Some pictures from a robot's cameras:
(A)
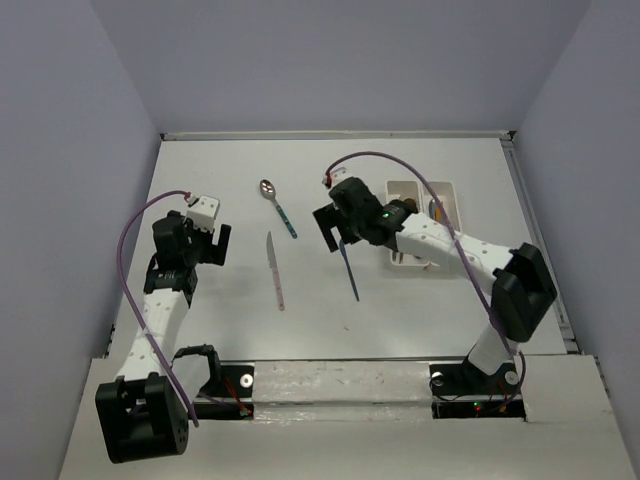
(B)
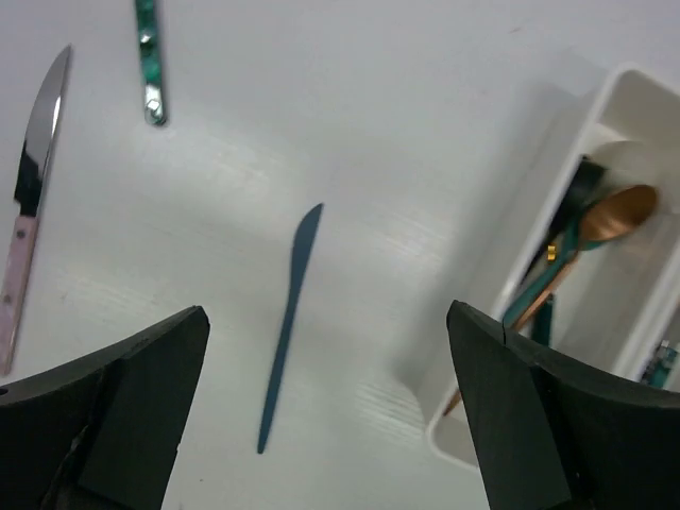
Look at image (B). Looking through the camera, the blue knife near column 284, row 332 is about 30.6 cm away.
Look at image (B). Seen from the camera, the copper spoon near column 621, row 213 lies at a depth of 28.5 cm.
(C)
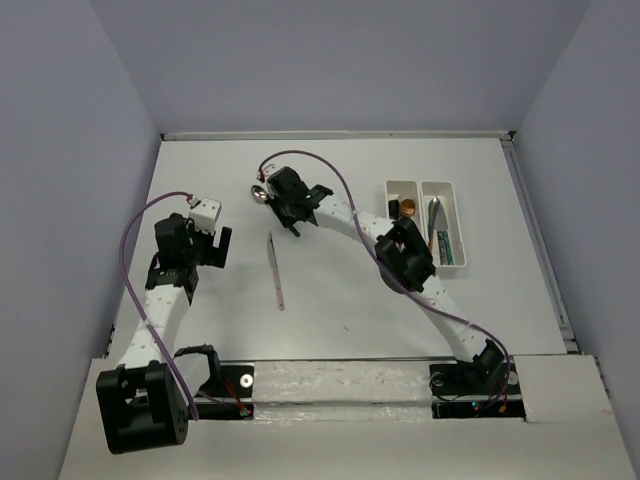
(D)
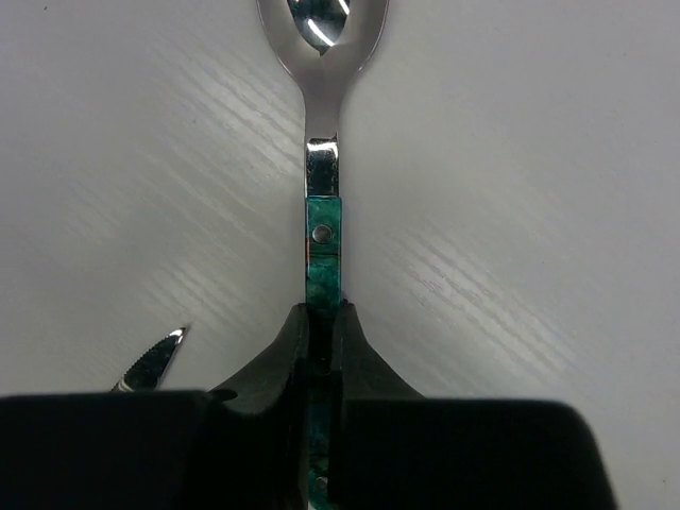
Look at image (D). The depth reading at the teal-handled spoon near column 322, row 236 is 13.8 cm.
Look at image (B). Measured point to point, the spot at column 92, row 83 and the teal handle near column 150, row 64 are 4.2 cm apart.
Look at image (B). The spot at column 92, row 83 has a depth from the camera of 28.5 cm.
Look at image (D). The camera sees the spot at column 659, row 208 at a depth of 14.6 cm.
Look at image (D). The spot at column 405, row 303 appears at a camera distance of 15.0 cm.
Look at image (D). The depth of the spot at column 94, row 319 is 14.9 cm.
